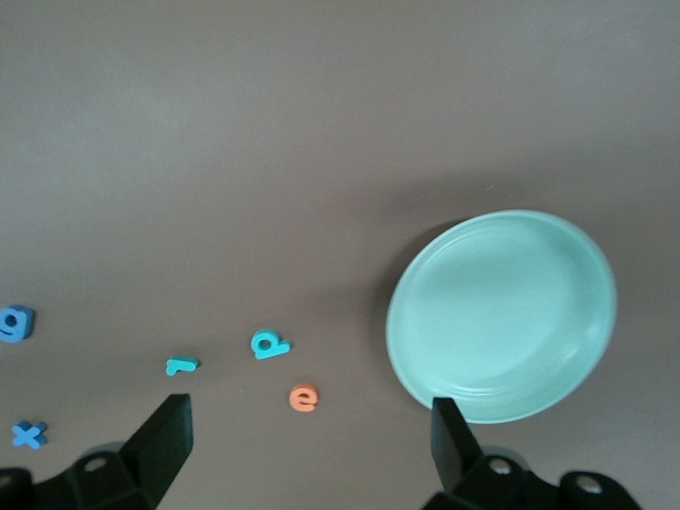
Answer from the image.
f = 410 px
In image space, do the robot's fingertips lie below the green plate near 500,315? Yep
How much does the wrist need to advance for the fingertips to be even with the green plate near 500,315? Approximately 20.9 centimeters
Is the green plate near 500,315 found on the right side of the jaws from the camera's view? Yep
